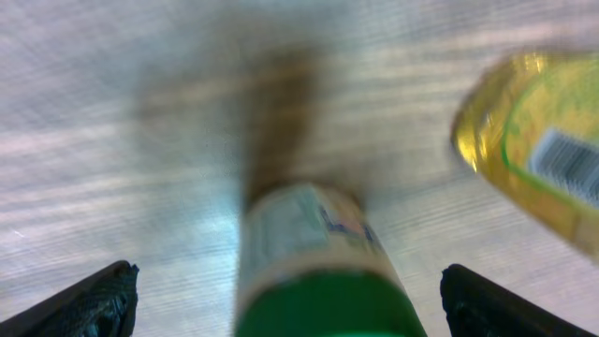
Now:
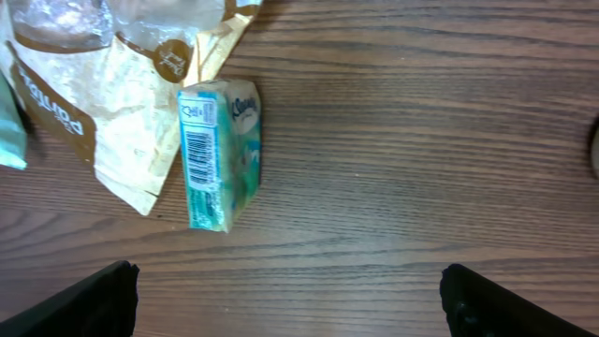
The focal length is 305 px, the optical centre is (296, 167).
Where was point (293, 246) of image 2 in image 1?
out of view
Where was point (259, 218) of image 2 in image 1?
out of view
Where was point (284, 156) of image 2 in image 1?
out of view
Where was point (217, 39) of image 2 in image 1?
out of view
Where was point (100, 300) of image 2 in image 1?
on the gripper
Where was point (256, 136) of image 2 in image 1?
out of view
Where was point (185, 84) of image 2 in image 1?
out of view
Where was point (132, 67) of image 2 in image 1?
out of view
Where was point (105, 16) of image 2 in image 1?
out of view
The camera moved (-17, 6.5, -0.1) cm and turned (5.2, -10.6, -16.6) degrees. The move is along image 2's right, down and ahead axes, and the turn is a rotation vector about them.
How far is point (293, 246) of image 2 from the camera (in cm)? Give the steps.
Match in image 1: out of view, so can't triangulate
Estimated depth ≈ 22.0 cm
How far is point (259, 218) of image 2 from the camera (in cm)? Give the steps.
Match in image 1: out of view, so can't triangulate
Estimated depth ≈ 21.5 cm
